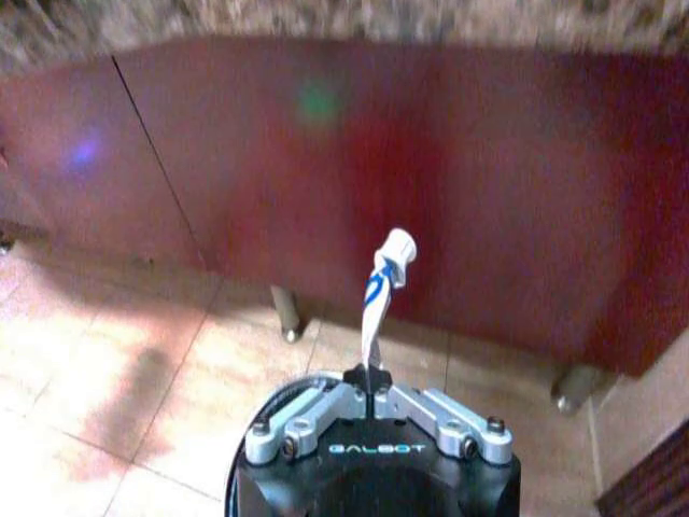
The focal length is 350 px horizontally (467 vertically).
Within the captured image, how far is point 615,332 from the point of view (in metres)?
0.496

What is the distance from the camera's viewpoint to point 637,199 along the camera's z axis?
0.376m

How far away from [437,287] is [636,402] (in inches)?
13.57

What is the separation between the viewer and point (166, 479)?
722 mm

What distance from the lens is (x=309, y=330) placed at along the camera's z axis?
2.851 ft

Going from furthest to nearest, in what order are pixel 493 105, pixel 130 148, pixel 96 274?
pixel 96 274 → pixel 130 148 → pixel 493 105

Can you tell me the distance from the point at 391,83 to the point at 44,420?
96.4 centimetres

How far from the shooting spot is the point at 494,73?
0.342 m

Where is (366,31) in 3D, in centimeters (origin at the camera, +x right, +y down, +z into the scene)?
(1.6, -15.3, 30.4)

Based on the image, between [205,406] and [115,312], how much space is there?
14.68 inches

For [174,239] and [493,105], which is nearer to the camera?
[493,105]

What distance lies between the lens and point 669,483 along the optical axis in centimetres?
45.5

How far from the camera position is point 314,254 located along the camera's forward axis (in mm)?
588

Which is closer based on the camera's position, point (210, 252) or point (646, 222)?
point (646, 222)

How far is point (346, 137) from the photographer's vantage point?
435mm

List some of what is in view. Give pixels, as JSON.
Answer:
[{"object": "white-and-blue tube", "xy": [379, 298]}]

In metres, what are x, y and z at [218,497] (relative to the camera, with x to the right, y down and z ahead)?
(-0.262, 0.351, 0.700)

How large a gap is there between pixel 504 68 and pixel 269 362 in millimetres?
686
